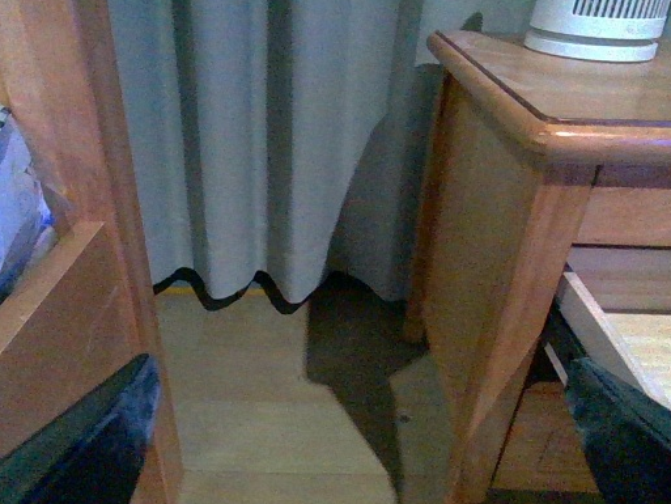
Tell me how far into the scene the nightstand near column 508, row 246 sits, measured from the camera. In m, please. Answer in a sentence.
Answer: The range from the camera to the nightstand near column 508, row 246 is 0.421 meters.
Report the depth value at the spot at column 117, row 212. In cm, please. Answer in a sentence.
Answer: The z-distance from the camera to the spot at column 117, row 212 is 41.2 centimeters.
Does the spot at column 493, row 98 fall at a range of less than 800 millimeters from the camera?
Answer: Yes
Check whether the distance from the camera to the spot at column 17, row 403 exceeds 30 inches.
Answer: No
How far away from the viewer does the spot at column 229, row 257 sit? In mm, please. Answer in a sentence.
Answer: The z-distance from the camera to the spot at column 229, row 257 is 886 millimeters.
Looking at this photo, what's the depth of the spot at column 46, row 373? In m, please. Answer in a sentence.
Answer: The spot at column 46, row 373 sits 0.315 meters from the camera.
